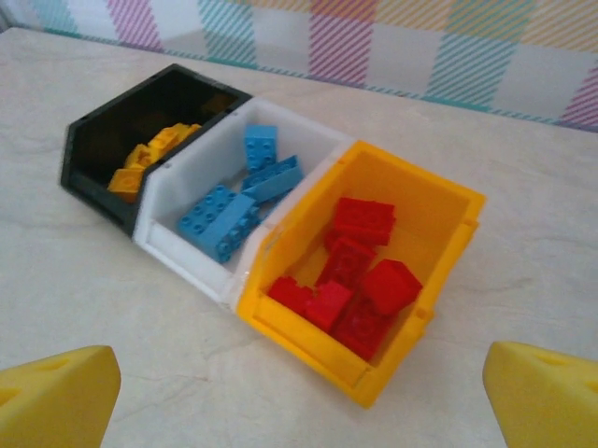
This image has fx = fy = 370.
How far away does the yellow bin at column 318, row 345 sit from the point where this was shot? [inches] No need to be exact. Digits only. 10
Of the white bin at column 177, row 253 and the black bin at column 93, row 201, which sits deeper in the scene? black bin
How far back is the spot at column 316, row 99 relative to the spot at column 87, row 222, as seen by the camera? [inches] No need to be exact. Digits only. 5
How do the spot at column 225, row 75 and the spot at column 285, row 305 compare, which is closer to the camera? spot at column 285, row 305
